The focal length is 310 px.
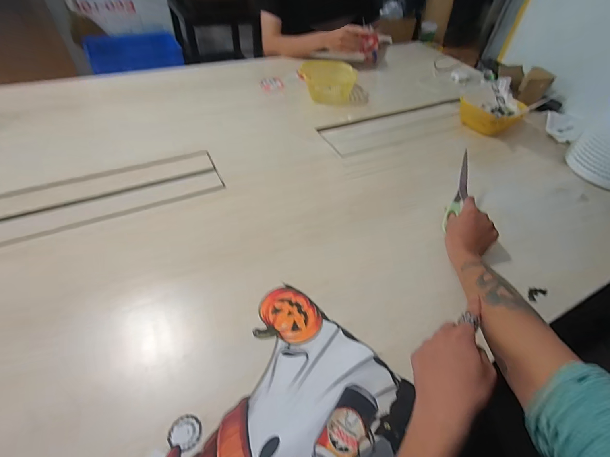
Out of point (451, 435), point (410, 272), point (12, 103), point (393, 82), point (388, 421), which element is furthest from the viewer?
point (393, 82)

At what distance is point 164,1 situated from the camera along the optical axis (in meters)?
2.170

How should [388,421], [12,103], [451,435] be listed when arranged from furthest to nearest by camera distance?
1. [12,103]
2. [388,421]
3. [451,435]

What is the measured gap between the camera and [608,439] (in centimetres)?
22.7

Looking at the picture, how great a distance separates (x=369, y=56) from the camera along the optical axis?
3.708 feet

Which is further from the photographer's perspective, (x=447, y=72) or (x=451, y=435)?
(x=447, y=72)

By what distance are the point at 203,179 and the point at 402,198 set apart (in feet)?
1.481

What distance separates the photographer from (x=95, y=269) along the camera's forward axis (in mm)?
544

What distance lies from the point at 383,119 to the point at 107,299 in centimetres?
85.2

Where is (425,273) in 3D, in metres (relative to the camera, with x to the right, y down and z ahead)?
(0.214, 0.079, 0.546)

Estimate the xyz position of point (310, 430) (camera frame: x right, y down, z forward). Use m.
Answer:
(0.007, 0.248, 0.385)

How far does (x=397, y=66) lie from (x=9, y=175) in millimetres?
1256

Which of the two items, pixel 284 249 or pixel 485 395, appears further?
pixel 284 249

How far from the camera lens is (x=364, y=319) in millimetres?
506

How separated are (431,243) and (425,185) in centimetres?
19.1

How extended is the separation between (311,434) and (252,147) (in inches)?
25.40

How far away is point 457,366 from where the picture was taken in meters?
0.331

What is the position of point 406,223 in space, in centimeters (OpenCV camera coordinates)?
(21.1, -1.0, 63.4)

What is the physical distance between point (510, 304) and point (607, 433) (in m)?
0.149

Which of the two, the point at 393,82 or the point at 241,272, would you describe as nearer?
the point at 241,272

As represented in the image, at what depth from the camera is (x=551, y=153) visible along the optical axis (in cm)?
88.2

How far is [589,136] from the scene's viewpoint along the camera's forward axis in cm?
74.1

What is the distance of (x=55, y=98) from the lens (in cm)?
91.8
